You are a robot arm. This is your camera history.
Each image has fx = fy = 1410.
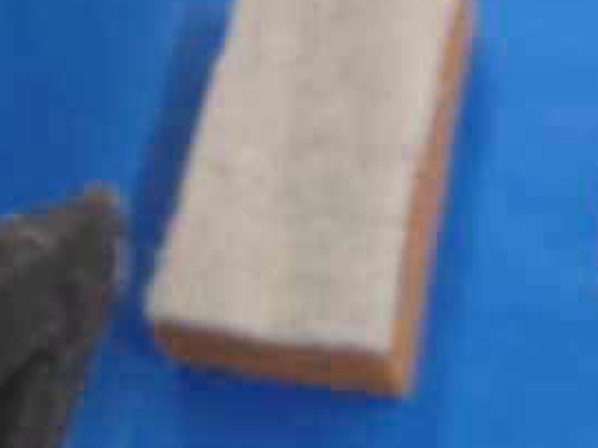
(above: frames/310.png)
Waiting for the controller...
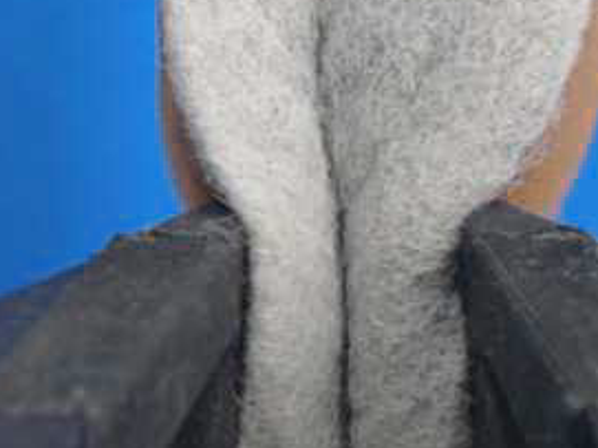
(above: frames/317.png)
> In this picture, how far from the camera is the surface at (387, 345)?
approx. 5.9 inches
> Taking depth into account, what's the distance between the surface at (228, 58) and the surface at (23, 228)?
approx. 6.1 inches
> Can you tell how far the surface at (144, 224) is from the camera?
approx. 11.2 inches
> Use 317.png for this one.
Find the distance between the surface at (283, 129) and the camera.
approx. 5.7 inches
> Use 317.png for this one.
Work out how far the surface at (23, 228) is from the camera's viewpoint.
approx. 11.3 inches
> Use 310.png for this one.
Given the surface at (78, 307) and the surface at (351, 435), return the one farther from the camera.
the surface at (351, 435)
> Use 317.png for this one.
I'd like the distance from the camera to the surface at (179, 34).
approx. 5.5 inches
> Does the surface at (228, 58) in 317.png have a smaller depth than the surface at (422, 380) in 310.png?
yep
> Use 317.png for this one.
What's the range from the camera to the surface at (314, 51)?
approx. 5.7 inches
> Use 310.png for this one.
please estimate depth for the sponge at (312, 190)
approx. 12.2 inches
